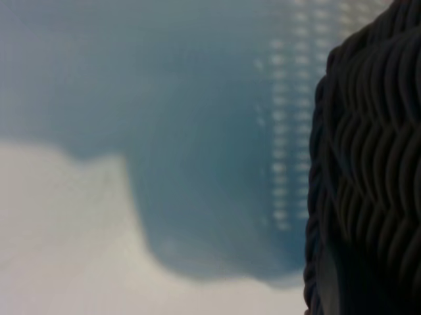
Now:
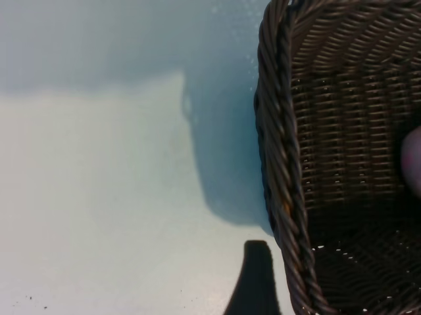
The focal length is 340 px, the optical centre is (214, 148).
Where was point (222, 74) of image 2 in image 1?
[238, 40]
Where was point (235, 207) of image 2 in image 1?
[233, 242]
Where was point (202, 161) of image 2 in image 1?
[193, 174]
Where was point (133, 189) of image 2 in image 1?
[79, 215]
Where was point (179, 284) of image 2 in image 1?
out of view
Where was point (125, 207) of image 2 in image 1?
[62, 244]
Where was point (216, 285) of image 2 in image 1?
out of view
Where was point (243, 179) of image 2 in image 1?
[250, 202]
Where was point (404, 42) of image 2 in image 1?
out of view
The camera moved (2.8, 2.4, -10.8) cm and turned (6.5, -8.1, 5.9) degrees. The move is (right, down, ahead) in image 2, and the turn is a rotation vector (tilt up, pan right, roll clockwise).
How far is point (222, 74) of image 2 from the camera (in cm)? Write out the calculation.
In image 1: (238, 40)
Lens distortion: small
With the camera's turn undone = (238, 40) rotated by (-6.5, 8.1, -5.9) degrees = (276, 75)
Shift in x = 276 - 222 = 54 px
Pixels from centre = 276 - 214 = 62 px
Depth = (focal length * move right - pixels from centre * move ahead) / shift = (340 * 2.8 - 62 * (-10.8)) / 54 = (952 - (-669.6)) / 54 = 1621.6 / 54 = 30.0 cm
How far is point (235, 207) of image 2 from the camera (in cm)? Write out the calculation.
In image 1: (233, 242)
Lens distortion: small
With the camera's turn undone = (233, 242) rotated by (-6.5, 8.1, -5.9) degrees = (296, 282)
Shift in y = 282 - 207 = 75 px
Pixels from centre = 282 - 148 = 134 px
Depth = (focal length * move down - pixels from centre * move ahead) / shift = (340 * 2.4 - 134 * (-10.8)) / 75 = (816 - (-1447.2)) / 75 = 2263.2 / 75 = 30.2 cm
